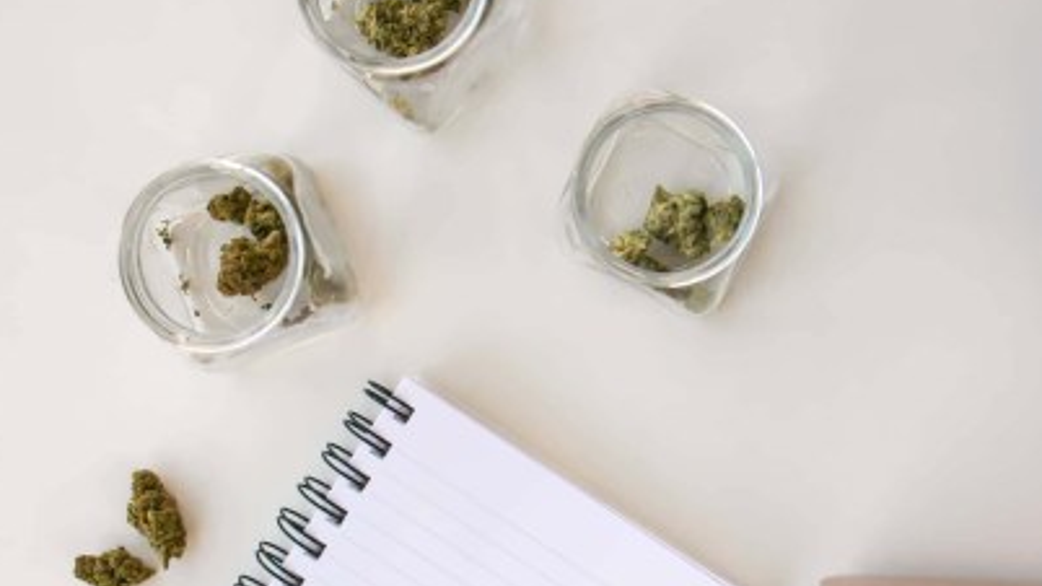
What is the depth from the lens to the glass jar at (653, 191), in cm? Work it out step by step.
Opposite edges: (579, 152), (755, 234)
True size across the view ~ 8.7 cm
Size in the image = sqrt((755 - 579)**2 + (234 - 152)**2) = 194 px
Focal length ~ 1420 px
Depth = focal length * true size / size in the image = 1420 * 8.7 / 194 = 63.7 cm
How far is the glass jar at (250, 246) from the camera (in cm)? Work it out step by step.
Opposite edges: (123, 292), (331, 216)
True size across the view ~ 9.9 cm
Size in the image = sqrt((331 - 123)**2 + (292 - 216)**2) = 221 px
Depth = focal length * true size / size in the image = 1420 * 9.9 / 221 = 63.6 cm
